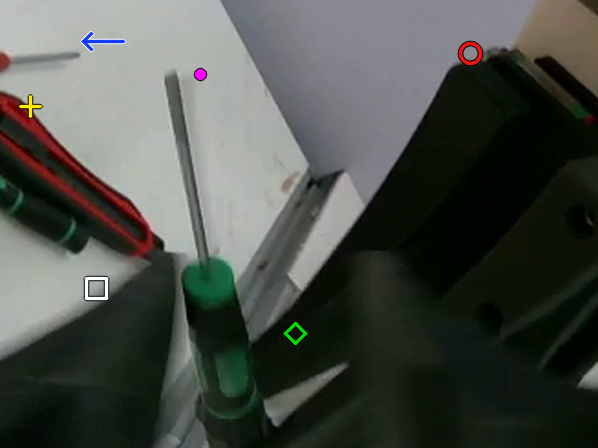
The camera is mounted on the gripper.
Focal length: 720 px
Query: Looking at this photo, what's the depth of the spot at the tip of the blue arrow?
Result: 47.1 cm
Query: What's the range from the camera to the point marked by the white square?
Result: 42.6 cm
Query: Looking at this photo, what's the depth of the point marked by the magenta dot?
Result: 58.6 cm
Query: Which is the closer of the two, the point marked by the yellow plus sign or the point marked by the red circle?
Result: The point marked by the yellow plus sign
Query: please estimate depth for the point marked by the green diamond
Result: 18.9 cm
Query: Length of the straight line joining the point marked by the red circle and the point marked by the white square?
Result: 41.5 cm
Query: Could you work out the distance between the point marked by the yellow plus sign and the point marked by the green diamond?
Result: 29.2 cm
